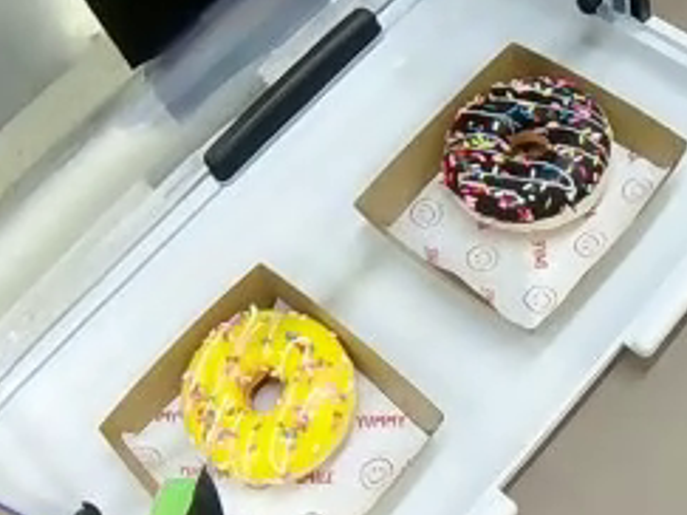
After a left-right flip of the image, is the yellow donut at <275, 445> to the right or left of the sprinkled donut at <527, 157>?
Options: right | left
right
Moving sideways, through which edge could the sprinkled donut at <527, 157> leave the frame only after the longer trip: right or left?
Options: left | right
left
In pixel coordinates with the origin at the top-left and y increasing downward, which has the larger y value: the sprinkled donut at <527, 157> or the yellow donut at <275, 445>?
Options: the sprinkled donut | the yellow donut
the yellow donut
